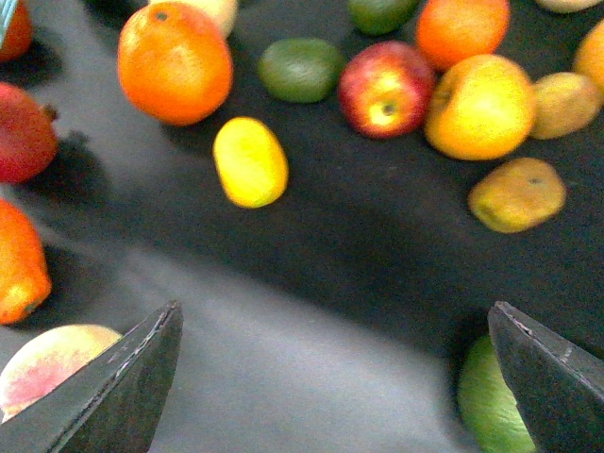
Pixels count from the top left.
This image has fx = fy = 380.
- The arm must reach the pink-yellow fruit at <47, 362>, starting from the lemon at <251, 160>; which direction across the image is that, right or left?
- left
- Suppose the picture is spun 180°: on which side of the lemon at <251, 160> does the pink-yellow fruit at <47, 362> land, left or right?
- right
